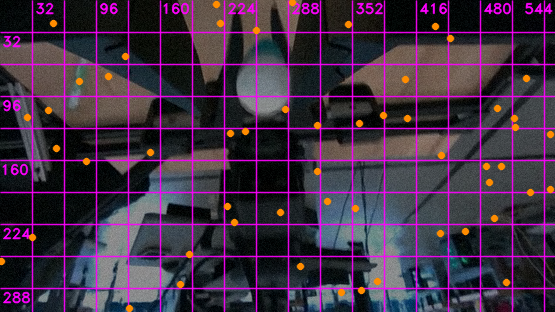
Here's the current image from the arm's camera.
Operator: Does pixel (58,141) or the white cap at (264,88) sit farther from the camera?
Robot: pixel (58,141)
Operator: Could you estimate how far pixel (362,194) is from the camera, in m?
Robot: 2.70 metres
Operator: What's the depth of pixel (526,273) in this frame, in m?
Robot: 3.37 metres
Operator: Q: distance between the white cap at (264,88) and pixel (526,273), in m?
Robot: 4.70 metres
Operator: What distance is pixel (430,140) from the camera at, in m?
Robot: 0.56 metres
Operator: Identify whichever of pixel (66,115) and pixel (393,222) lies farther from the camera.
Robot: pixel (393,222)
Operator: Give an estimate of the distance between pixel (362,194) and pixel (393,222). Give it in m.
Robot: 1.09 metres
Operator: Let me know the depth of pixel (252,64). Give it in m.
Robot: 0.11 metres
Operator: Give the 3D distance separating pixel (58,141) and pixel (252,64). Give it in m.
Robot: 0.53 metres
